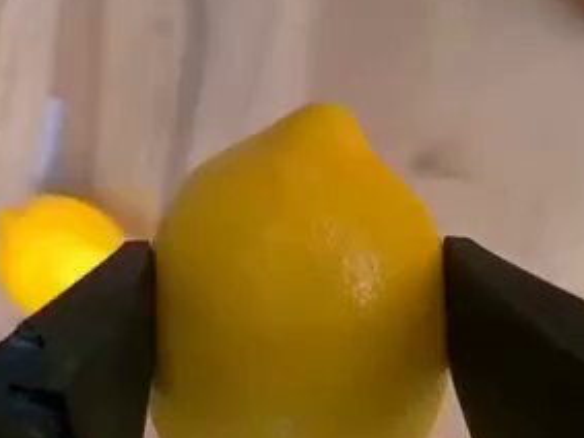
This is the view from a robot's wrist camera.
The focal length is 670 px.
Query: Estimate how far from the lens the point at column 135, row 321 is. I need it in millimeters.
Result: approximately 83 mm
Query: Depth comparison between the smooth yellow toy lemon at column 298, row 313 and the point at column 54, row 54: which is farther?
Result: the point at column 54, row 54
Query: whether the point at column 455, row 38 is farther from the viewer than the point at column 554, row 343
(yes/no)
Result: yes
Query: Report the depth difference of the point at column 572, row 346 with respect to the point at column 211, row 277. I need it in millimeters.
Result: approximately -22 mm
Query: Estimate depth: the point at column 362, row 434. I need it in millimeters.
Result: approximately 98 mm
